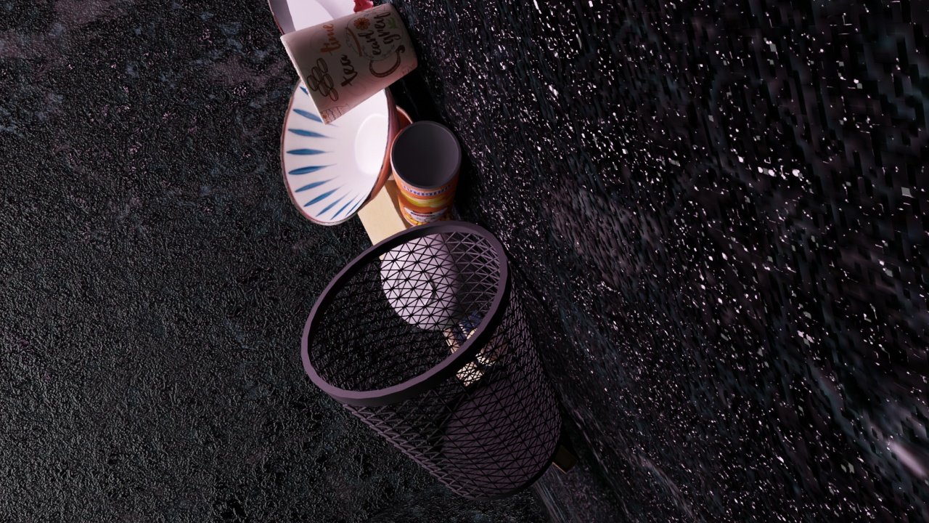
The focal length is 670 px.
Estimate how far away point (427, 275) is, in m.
0.776
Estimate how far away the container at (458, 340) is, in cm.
121.1
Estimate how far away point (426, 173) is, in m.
0.648
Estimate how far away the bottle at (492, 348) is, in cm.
95.2
